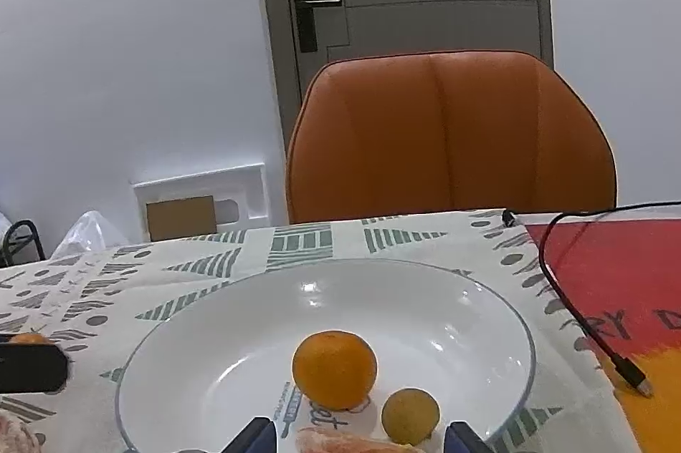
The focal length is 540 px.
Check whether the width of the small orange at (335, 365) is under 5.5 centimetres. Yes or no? Yes.
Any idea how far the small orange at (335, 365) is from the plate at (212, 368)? Roughly 8.7 centimetres.
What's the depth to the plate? Roughly 30.1 centimetres.
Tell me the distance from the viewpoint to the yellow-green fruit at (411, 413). Roughly 23.4 centimetres.
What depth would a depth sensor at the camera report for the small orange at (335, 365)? Roughly 25.6 centimetres.
